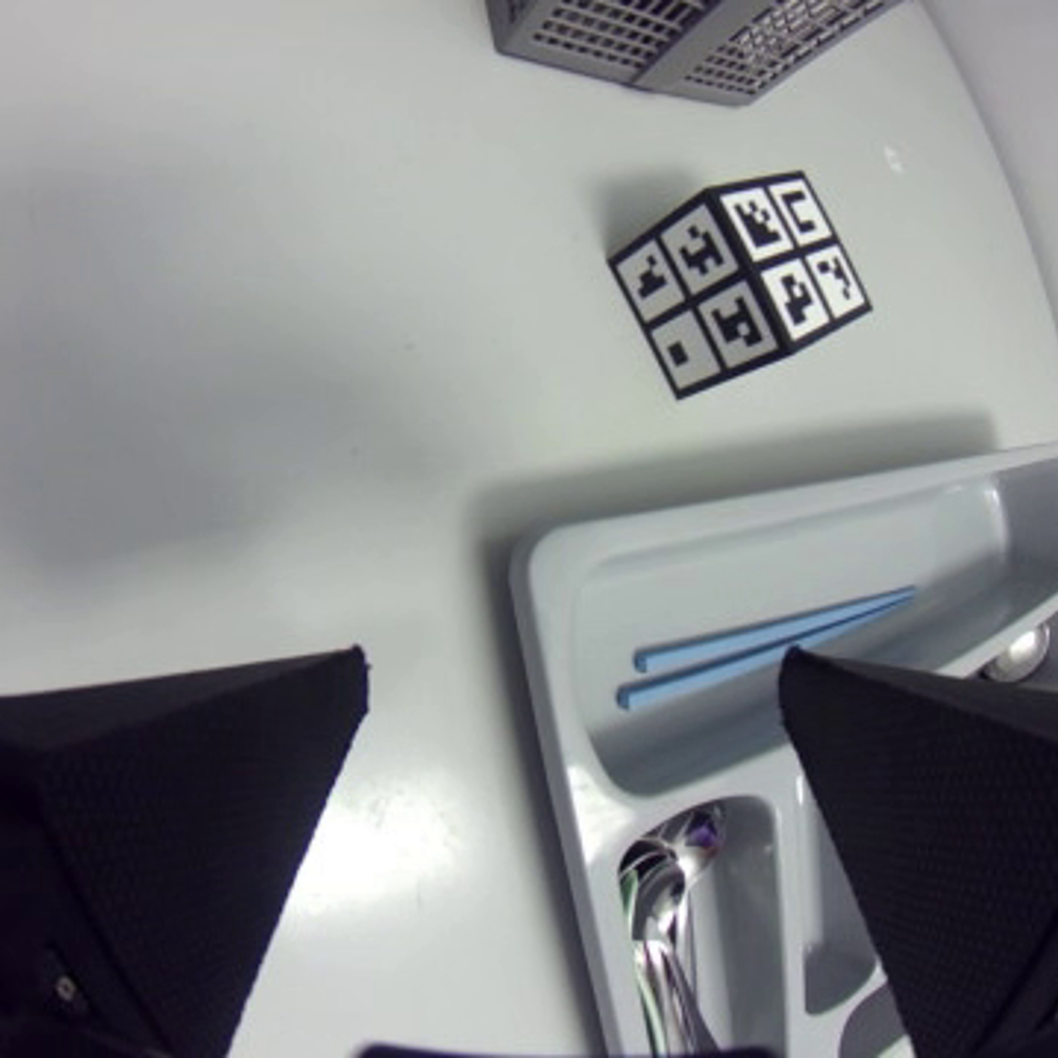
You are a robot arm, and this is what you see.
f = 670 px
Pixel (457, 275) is 0.0cm above the table.
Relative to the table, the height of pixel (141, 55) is 0.0cm.
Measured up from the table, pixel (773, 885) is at 3.7cm.
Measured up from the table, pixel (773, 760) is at 4.1cm.
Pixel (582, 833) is 3.3cm above the table.
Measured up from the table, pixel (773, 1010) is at 3.2cm.
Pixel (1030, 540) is 2.4cm above the table.
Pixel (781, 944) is 3.8cm above the table.
